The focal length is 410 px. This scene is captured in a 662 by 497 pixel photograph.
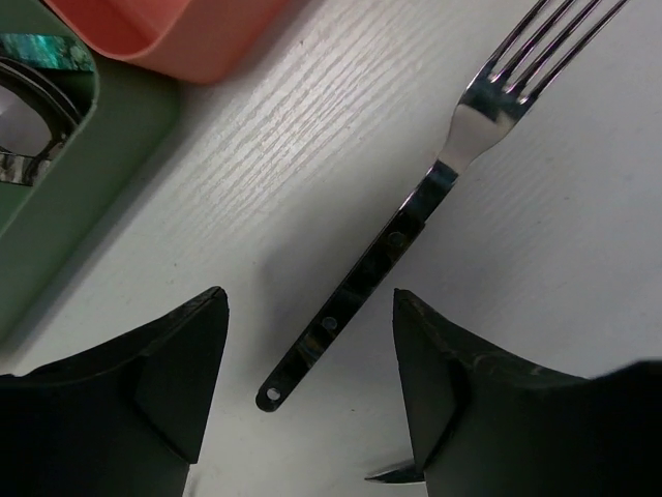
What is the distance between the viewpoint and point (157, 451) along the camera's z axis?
8.9 centimetres

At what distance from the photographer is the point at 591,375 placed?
180 millimetres

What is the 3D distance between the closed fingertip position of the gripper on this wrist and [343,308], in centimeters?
2.9

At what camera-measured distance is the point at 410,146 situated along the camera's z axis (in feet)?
0.533

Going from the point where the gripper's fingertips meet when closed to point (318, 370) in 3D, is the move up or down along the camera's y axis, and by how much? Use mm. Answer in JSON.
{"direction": "down", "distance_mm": 39}

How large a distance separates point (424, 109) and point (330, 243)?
0.217ft

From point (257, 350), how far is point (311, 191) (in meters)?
0.080

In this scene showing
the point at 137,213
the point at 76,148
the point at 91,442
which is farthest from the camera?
the point at 137,213

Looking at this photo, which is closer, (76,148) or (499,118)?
(76,148)

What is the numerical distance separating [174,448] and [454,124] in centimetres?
14.4

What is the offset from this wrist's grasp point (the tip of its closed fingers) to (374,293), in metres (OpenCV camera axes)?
(0.028, 0.001, 0.030)

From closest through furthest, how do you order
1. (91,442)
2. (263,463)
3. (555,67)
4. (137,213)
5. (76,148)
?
(91,442)
(76,148)
(555,67)
(137,213)
(263,463)

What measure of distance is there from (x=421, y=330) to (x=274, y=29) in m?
0.126

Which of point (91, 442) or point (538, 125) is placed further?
point (538, 125)

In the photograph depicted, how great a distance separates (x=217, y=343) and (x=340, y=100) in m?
0.103

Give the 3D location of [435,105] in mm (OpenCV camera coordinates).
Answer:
(44, -57, 158)

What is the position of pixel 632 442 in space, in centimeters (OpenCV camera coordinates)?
(2.9, 1.8, 3.8)

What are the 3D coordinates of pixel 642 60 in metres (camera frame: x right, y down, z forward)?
(0.117, -0.070, 0.147)

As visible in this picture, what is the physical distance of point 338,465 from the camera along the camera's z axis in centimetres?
20.5

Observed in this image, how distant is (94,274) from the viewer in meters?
0.191

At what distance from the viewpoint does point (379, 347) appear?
0.186 meters

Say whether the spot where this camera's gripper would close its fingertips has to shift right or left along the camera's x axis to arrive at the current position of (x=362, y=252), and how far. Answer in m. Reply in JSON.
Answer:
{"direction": "right", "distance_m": 0.022}

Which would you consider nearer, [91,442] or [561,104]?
[91,442]

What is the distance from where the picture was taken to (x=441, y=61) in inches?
6.04

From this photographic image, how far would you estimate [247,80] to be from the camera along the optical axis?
0.162m

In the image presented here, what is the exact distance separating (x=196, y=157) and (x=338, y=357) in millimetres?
110

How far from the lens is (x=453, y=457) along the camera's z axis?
80 millimetres
